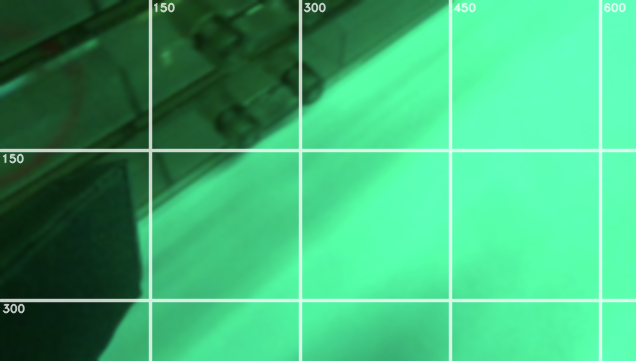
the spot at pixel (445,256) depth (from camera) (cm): 16.1
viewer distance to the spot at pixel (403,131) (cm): 18.3
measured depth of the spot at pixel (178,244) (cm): 16.0
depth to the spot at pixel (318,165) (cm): 17.5
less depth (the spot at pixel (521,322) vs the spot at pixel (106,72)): spot at pixel (106,72)
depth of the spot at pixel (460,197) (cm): 17.1
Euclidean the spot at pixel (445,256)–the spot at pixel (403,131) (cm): 4.6
